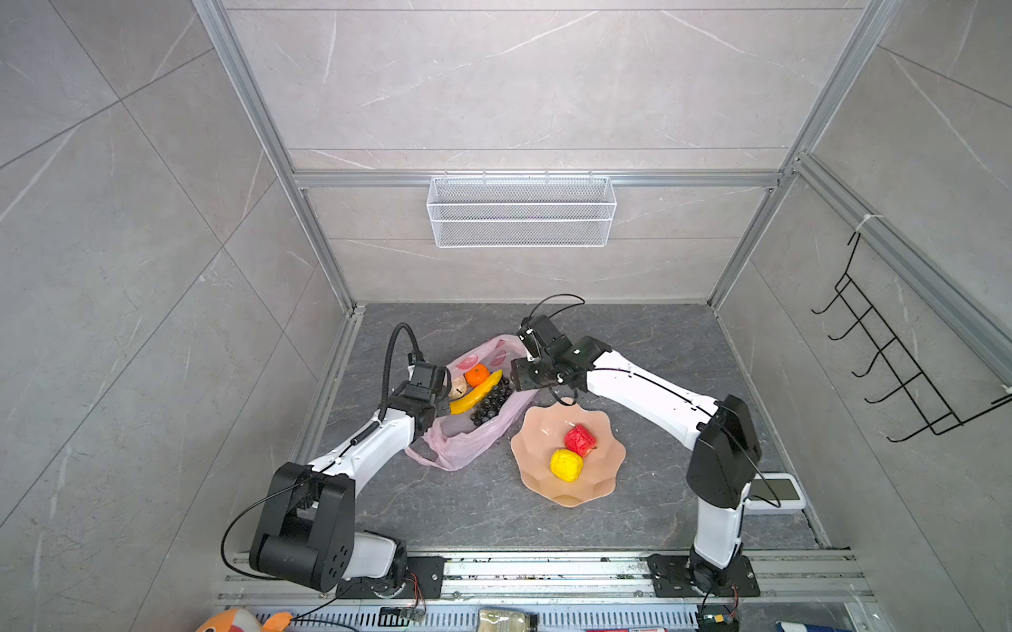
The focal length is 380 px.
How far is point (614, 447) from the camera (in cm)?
88.3
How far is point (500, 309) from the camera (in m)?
1.22
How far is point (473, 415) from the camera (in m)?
0.96
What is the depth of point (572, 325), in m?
1.18
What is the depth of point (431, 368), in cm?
70.3
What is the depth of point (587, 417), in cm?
93.4
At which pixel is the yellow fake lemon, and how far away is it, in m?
(564, 462), 0.838 m
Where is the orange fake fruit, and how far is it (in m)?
(476, 374), 1.001 m
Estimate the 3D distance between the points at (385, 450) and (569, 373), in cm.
29.8
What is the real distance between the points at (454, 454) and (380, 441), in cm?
33.9
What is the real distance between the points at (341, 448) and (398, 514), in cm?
39.8
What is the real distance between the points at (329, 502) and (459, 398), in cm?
56.2
